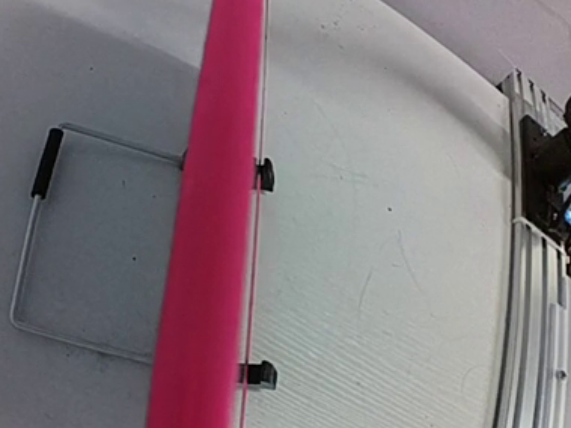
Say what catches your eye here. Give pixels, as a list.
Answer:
- wire stand (68, 252)

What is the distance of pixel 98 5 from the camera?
0.43 metres

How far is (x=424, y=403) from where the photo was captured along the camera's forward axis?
0.38 metres

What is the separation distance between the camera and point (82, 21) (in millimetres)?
407

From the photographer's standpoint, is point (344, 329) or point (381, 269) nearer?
point (344, 329)

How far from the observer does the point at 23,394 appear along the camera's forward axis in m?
0.25

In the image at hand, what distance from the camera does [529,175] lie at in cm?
61.5

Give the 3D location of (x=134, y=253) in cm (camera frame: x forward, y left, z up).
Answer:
(32.8, 9.9, -2.6)

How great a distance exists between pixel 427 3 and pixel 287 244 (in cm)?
50.8

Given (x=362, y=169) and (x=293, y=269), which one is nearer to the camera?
(x=293, y=269)

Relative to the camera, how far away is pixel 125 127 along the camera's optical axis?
14.72 inches

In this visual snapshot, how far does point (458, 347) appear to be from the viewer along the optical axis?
1.408 ft

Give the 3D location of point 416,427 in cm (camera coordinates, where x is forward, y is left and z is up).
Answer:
(36.8, -10.6, -16.3)

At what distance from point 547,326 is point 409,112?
280mm

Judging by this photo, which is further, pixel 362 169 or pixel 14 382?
pixel 362 169

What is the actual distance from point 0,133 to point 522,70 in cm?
73.5

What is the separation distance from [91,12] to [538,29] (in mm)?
626

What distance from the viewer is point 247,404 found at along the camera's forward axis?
31.4 cm
